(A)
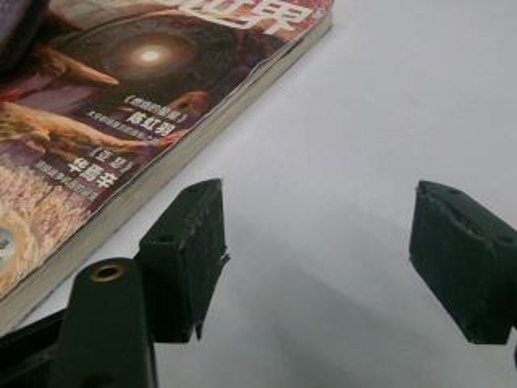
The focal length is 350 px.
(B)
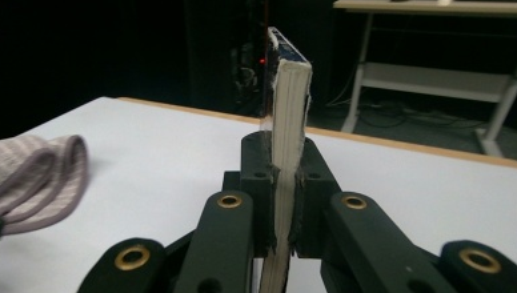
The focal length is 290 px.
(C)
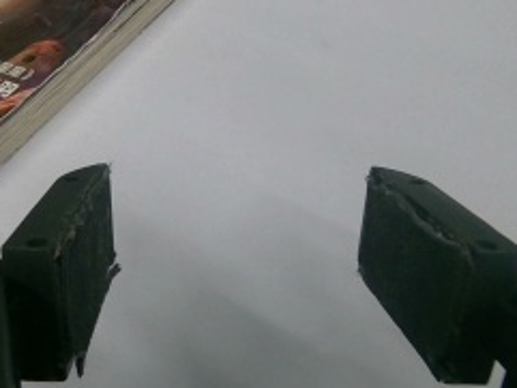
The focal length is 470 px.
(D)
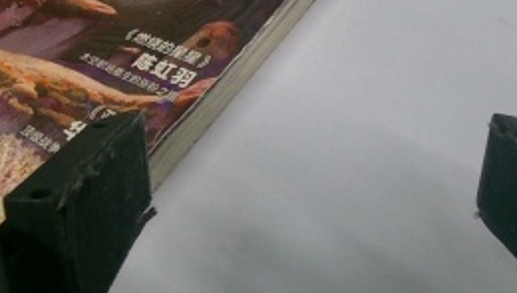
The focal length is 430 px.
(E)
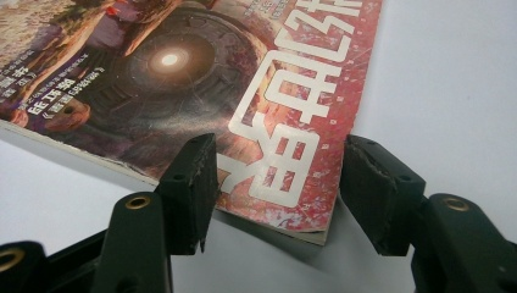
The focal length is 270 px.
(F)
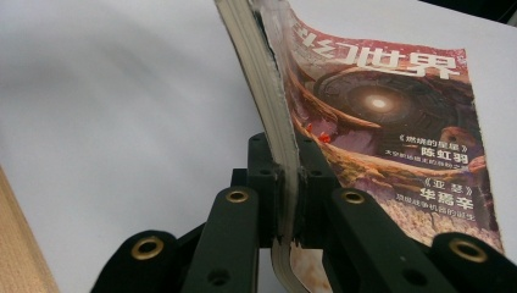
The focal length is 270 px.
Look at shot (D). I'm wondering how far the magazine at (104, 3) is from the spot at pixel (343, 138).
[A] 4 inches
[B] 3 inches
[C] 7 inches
A
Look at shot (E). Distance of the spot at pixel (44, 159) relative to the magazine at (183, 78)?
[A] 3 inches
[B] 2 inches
A
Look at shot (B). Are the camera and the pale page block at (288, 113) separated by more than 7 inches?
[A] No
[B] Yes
A
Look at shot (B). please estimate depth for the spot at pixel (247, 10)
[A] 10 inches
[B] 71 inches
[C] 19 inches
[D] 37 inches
B
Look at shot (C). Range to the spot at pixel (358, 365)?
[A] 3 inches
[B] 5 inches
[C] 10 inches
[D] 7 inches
B
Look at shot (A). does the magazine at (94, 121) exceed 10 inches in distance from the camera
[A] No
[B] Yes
A
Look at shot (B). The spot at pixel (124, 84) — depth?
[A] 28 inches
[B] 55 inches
B
